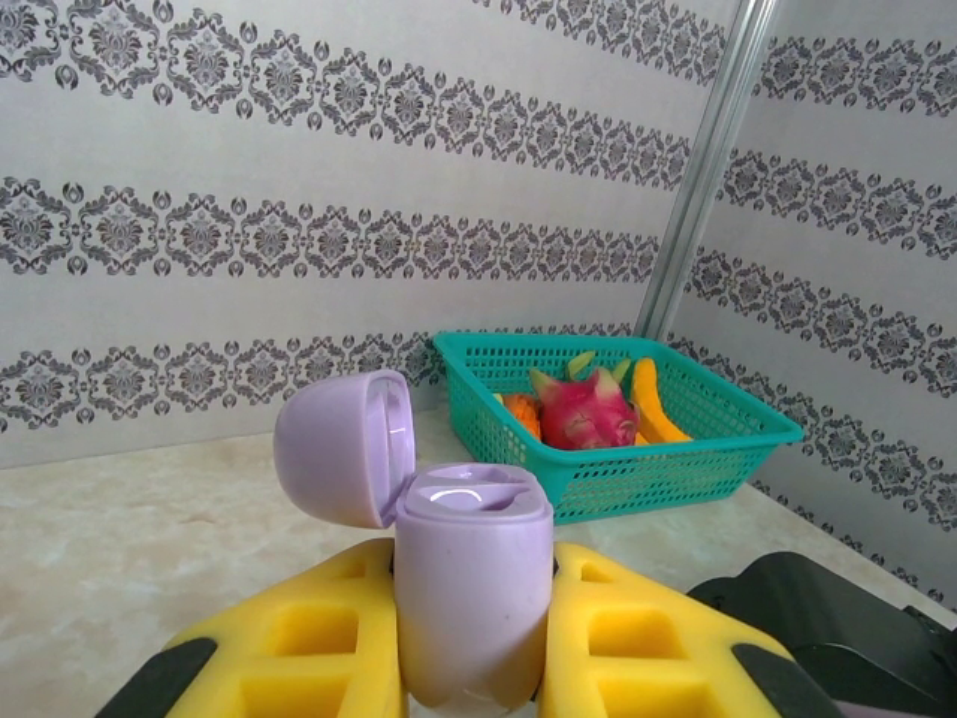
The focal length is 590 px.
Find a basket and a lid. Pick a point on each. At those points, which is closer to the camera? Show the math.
Basket: pixel (494, 358), depth ≈ 71.0 cm
Lid: pixel (344, 440), depth ≈ 8.1 cm
Compare the depths: 8.1 < 71.0
Answer: lid
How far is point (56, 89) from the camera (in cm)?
40.2
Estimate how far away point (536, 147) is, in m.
0.654
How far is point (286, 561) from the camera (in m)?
0.453
